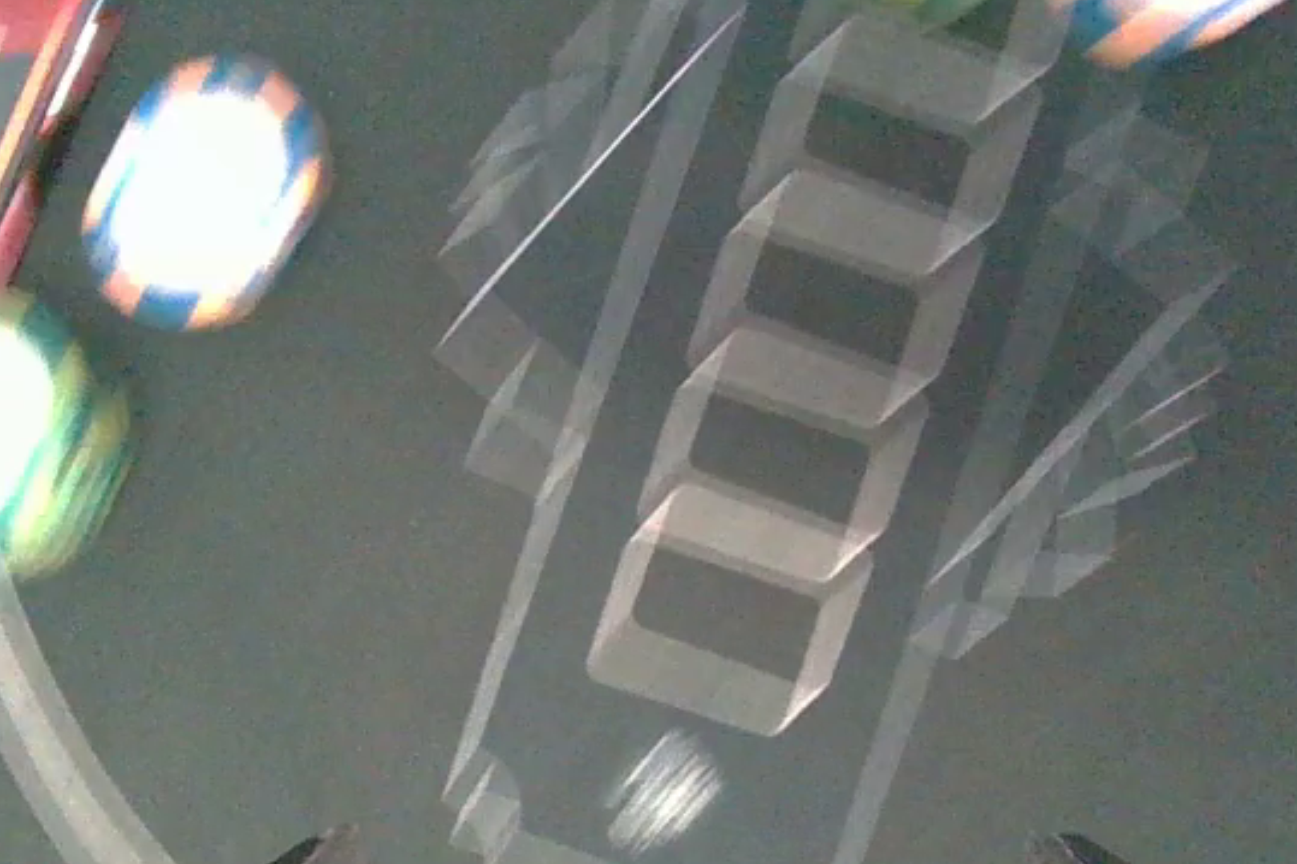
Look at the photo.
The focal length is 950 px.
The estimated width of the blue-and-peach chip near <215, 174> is 4.0 centimetres.
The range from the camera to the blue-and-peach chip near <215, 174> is 18.6 centimetres.
